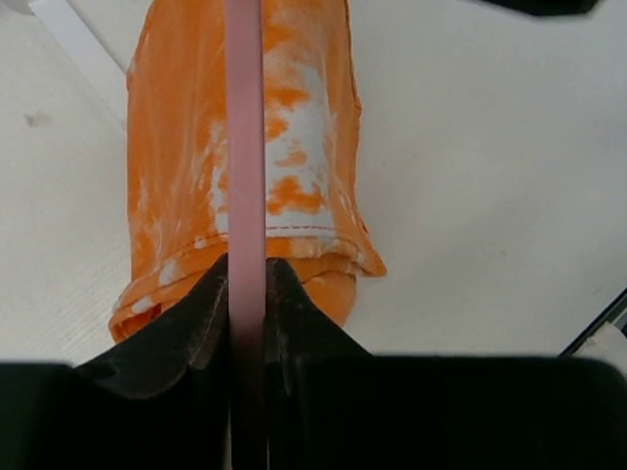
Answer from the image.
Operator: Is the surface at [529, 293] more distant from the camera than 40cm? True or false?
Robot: True
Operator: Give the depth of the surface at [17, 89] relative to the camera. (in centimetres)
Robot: 46.3cm
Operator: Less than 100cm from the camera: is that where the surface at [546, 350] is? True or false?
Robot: True
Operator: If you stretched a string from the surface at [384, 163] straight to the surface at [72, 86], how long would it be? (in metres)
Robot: 0.284m
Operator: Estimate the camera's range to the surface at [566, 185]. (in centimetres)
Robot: 51.9cm
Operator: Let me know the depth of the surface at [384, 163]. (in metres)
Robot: 0.497m
